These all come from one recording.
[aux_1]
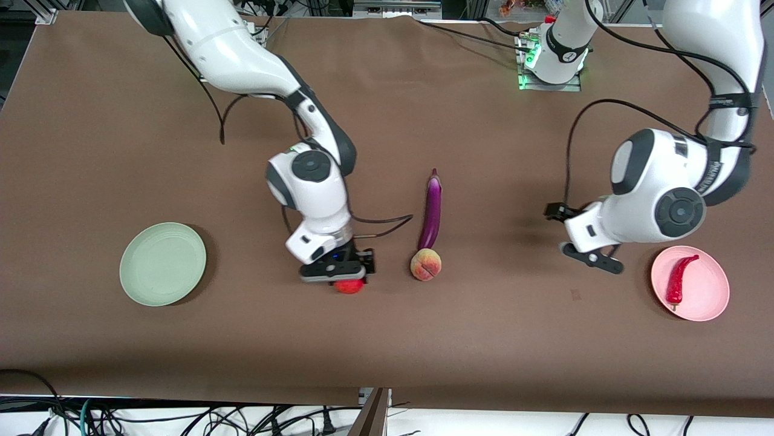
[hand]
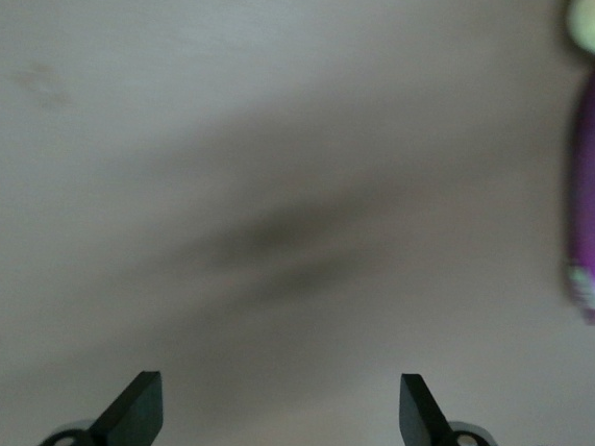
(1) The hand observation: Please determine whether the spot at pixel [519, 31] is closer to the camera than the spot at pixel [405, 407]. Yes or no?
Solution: No
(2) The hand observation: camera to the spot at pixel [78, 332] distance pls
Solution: 33.6 cm
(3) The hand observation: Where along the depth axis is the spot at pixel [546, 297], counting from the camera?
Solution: 38.3 cm
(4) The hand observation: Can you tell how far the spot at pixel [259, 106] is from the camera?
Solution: 29.5 cm
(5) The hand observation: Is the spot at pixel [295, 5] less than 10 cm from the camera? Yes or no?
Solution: No
